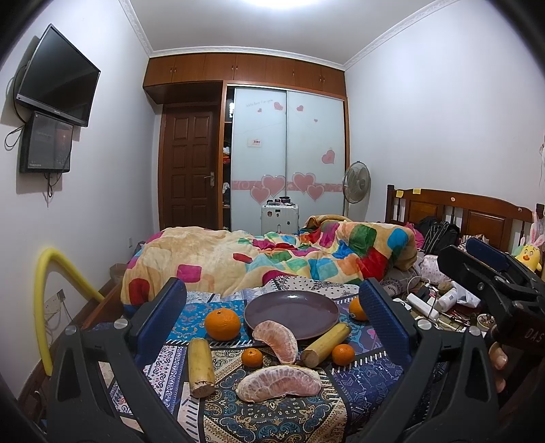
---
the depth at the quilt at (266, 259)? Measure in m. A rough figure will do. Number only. 0.8
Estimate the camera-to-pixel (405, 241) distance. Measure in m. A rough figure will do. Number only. 0.7
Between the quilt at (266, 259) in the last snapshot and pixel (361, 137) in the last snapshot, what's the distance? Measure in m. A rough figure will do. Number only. 2.0
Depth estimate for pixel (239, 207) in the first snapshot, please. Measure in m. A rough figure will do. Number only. 2.3
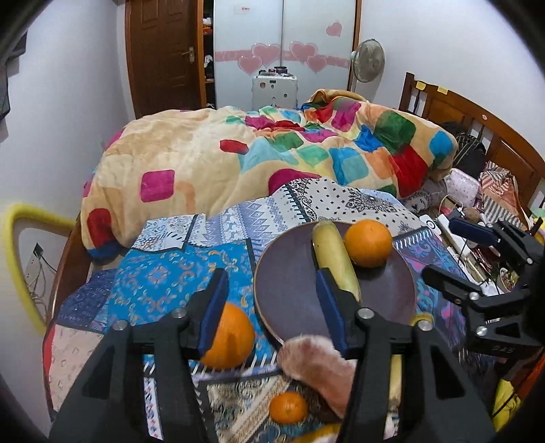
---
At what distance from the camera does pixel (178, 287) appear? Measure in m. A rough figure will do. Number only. 0.2
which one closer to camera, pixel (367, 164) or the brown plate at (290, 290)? brown plate at (290, 290)
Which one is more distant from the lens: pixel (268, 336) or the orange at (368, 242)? orange at (368, 242)
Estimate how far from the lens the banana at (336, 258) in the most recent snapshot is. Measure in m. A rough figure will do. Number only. 0.2
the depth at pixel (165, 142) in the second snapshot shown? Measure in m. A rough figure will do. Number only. 0.5
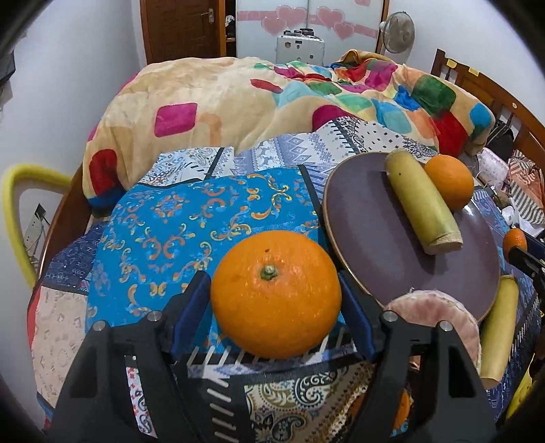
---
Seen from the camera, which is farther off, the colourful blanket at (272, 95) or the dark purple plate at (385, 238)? colourful blanket
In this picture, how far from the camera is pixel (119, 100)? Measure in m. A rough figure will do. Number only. 0.4
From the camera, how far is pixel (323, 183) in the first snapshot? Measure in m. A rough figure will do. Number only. 2.4
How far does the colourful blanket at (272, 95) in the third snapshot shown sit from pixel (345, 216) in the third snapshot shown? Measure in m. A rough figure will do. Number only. 0.4
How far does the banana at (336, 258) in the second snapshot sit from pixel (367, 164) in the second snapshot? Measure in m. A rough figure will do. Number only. 0.4
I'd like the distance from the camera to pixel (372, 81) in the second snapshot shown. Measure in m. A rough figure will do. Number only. 1.5
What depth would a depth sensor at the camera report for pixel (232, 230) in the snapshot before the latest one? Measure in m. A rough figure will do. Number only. 0.4
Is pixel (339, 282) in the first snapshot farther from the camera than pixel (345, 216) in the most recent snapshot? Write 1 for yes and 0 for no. 1
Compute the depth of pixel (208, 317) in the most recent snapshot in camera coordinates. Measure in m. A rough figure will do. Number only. 0.1
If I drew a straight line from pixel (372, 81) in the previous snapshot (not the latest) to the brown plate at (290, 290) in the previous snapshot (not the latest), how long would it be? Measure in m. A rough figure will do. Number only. 2.0
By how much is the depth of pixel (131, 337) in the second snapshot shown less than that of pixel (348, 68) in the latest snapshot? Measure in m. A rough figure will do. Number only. 0.7
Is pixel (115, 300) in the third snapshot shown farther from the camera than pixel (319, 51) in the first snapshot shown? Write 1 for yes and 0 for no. 0
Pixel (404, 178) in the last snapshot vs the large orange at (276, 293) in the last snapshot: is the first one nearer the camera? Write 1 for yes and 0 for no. 0
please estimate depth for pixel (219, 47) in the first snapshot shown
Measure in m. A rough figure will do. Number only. 1.8
